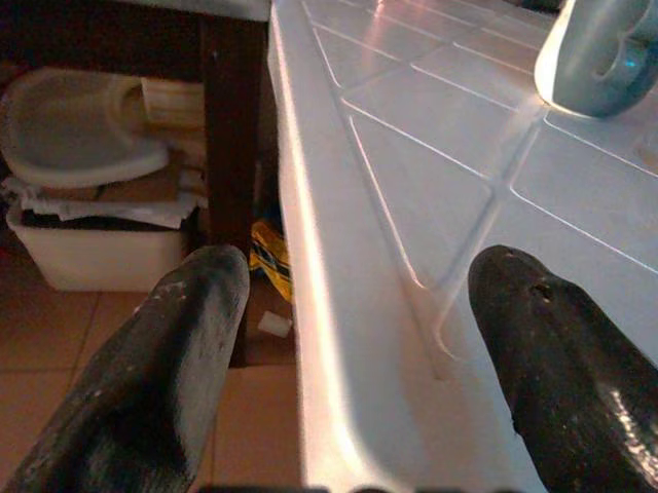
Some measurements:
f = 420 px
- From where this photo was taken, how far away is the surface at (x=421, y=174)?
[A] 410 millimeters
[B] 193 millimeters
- B
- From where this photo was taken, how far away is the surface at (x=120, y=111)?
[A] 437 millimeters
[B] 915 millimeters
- B
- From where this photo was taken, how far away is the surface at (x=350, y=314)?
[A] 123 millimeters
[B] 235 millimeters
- A
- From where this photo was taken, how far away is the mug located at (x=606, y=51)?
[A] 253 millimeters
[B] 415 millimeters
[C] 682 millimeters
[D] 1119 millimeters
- A
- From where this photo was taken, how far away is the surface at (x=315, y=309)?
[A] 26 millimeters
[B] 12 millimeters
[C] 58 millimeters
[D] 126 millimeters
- D
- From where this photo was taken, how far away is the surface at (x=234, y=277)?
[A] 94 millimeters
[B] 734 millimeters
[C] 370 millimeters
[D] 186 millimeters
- A
